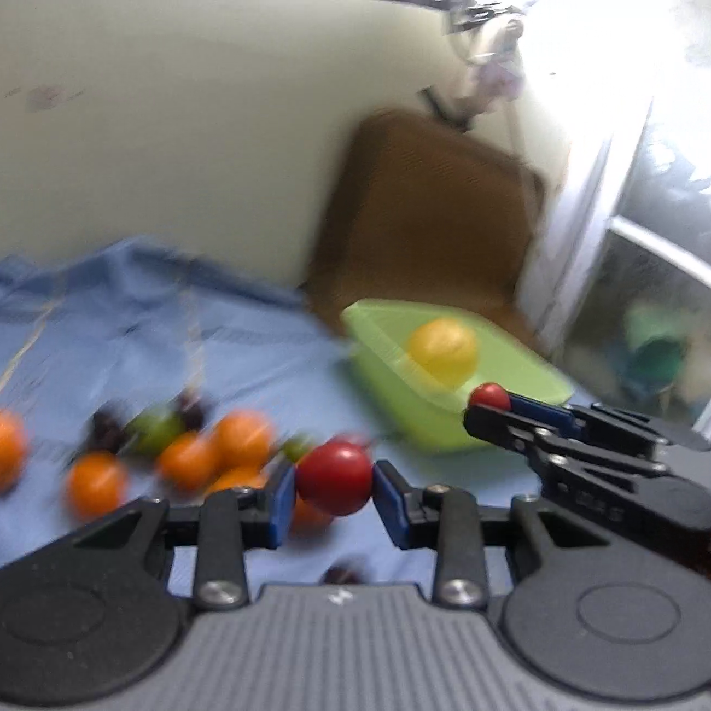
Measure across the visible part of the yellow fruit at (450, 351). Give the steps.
Physical span ≈ 6.4 cm
Edge pixels: (417, 327), (474, 370)
Span in the image = √((474 − 417)² + (370 − 327)²) = 71 px
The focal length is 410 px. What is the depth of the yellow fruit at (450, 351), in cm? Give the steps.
Distance = focal length × physical span ÷ span in the image = 410 × 6.4 ÷ 71 = 37.0 cm
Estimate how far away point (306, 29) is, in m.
0.33
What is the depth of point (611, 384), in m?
0.59
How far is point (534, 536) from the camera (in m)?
0.07
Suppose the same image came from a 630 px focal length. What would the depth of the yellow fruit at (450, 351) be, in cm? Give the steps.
Distance = focal length × physical span ÷ span in the image = 630 × 6.4 ÷ 71 = 56.8 cm
